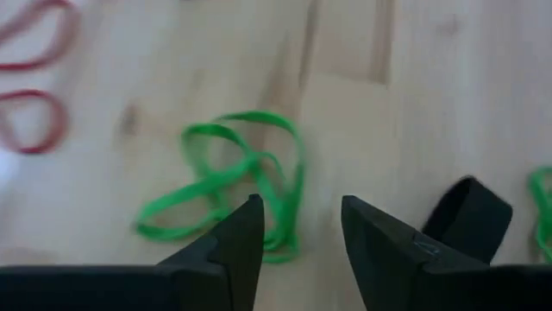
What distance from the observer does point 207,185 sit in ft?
0.42

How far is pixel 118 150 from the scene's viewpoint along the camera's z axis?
134 millimetres

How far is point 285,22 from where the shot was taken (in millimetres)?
157

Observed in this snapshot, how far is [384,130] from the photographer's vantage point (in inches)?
5.43

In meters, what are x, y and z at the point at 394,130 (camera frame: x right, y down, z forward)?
(0.057, -0.014, 0.138)

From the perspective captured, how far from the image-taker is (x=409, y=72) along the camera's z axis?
5.80 inches

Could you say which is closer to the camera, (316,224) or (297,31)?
(316,224)

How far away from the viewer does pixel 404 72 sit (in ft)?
0.48

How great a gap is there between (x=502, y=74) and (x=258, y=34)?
13.3cm

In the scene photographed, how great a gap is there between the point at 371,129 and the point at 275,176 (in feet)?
0.17

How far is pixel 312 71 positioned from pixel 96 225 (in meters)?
0.13

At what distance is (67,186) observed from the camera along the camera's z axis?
0.423ft

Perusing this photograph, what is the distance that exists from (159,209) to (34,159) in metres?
0.07

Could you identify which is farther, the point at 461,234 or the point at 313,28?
the point at 313,28

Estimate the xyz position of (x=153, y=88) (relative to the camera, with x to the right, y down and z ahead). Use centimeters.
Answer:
(-6.4, -3.6, 14.4)

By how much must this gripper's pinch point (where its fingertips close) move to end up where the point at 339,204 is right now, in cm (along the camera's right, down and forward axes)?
(1.8, 0.2, 1.8)

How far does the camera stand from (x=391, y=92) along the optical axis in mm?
144

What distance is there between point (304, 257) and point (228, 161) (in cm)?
5.5

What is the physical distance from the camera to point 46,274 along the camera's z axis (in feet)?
0.11

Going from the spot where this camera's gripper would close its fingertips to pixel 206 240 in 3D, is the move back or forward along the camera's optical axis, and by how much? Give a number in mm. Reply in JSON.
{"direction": "back", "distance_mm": 41}

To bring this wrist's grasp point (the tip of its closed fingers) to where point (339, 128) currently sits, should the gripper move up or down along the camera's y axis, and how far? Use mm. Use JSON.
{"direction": "up", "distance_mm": 34}

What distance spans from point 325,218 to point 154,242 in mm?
76

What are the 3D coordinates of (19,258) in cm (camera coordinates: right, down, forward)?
(-11.2, 4.3, 12.0)

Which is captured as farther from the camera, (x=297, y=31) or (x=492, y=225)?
(x=297, y=31)

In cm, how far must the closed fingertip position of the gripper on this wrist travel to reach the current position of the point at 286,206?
1.8
